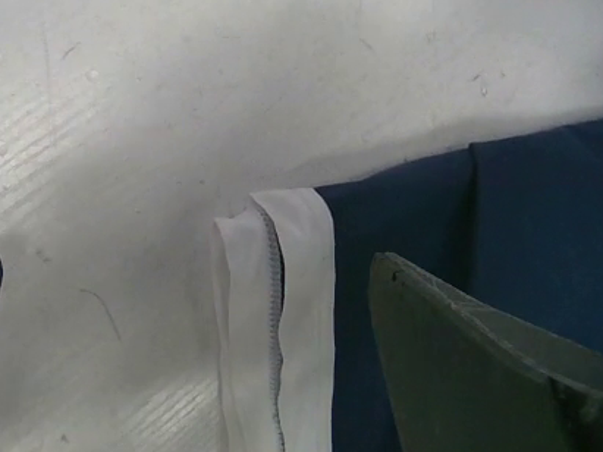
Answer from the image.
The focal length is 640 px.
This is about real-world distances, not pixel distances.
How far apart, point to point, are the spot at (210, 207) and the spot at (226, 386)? About 5.4 cm.
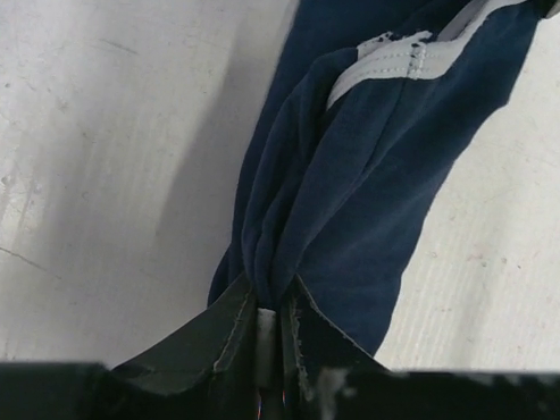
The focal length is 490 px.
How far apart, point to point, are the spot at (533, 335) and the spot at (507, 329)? About 1.6 cm.
